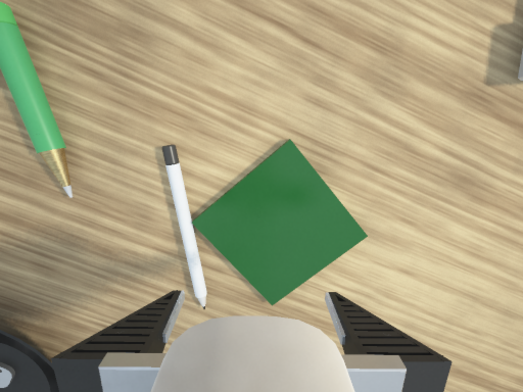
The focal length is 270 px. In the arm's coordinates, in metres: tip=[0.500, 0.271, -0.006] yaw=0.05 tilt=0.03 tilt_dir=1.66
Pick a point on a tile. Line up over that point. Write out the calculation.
Tile: at (280, 224)
Where the gripper would land: (256, 231)
Offset right in the image ≈ 0.018 m
Offset up in the image ≈ 0.006 m
Image right, in the arm's axes = (cos(yaw), sin(yaw)) = (cos(0.05), sin(0.05)) = (0.999, 0.050)
Image up, in the arm's axes = (-sin(yaw), cos(yaw)) = (-0.050, 0.999)
Move = offset right × image right + offset up × image up = 0.018 × (0.999, 0.050) + 0.006 × (-0.050, 0.999) = (0.018, 0.007) m
Goal = tip + move = (0.500, 0.271) + (0.018, 0.007) = (0.518, 0.278) m
Distance to move = √(0.018² + 0.007²) = 0.019 m
Lined up before the move (within 0.02 m)? 0.019 < 0.02, so yes
